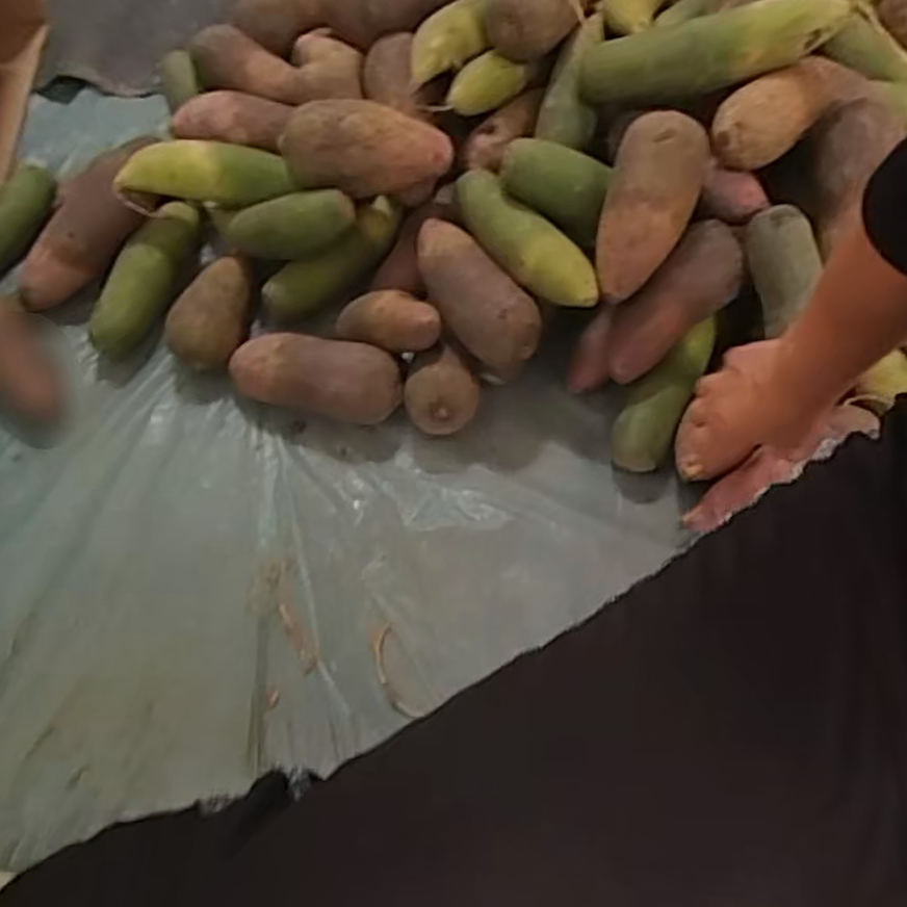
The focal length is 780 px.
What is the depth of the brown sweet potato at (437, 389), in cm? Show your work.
Edges: (443, 341), (442, 437)
Actual size ≈ 8.5 cm
Apparent size = √((443 - 442)² + (437 - 341)²) = 96 px
Distance = focal length × actual size / apparent size = 780 × 8.5 / 96 = 69.1 cm
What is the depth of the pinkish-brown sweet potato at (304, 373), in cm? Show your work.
Edges: (228, 365), (402, 392)
Actual size ≈ 16.1 cm
Apparent size = √((402 - 228)² + (392 - 365)²) = 176 px
Distance = focal length × actual size / apparent size = 780 × 16.1 / 176 = 71.4 cm
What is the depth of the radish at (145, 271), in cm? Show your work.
Edges: (183, 202), (103, 356)
Actual size ≈ 17.1 cm
Apparent size = √((183 - 103)² + (356 - 202)²) = 174 px
Distance = focal length × actual size / apparent size = 780 × 17.1 / 174 = 76.7 cm
